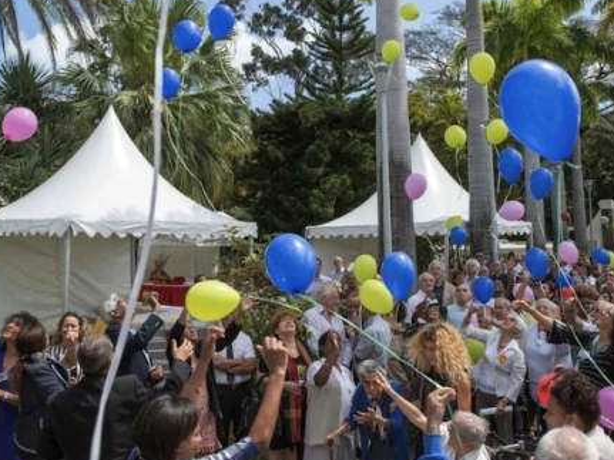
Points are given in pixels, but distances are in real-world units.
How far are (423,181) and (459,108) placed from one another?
80.8ft

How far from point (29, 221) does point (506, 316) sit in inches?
331

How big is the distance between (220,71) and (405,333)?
496 inches

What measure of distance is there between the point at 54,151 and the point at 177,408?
46.8ft

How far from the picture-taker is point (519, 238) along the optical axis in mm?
37240

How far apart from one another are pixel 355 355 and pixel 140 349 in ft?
7.70

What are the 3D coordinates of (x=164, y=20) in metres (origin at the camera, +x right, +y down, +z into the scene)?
(-0.44, -0.65, 2.15)

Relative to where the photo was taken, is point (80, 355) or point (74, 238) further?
point (74, 238)

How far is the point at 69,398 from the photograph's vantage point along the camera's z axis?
3.14 m

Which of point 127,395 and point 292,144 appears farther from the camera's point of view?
point 292,144

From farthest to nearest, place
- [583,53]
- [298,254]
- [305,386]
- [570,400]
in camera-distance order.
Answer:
[583,53], [305,386], [298,254], [570,400]

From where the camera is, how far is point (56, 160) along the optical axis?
1543 cm

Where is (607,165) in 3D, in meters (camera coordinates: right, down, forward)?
(17.70, -3.79, 41.33)

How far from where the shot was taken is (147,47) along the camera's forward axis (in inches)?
646

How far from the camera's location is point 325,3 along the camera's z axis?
3223cm

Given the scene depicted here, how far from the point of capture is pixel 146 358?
427cm

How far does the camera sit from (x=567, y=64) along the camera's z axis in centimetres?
2426

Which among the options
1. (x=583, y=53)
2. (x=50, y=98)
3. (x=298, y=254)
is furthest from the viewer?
(x=583, y=53)

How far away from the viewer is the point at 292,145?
27.7 metres

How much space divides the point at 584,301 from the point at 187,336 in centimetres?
401

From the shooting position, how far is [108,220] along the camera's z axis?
1143cm

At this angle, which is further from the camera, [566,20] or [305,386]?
[566,20]

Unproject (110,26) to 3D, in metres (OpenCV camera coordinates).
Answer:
(-4.73, -4.90, 16.57)
